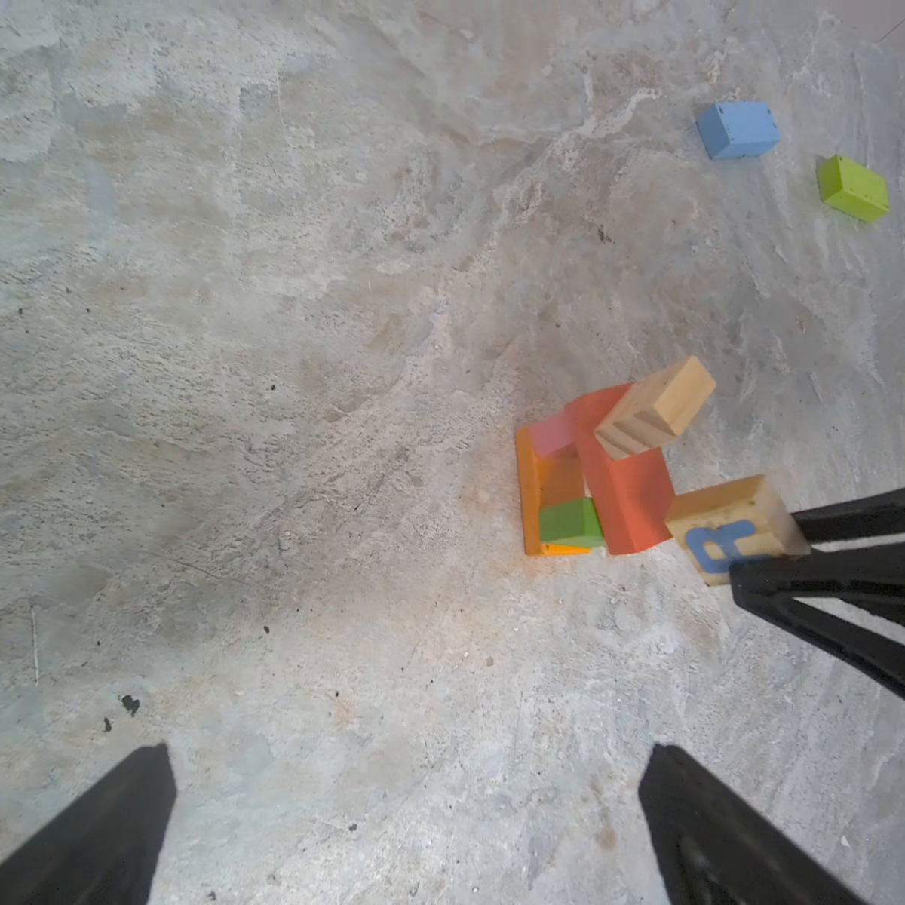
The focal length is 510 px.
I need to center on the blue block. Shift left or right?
right

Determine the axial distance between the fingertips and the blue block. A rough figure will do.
35cm

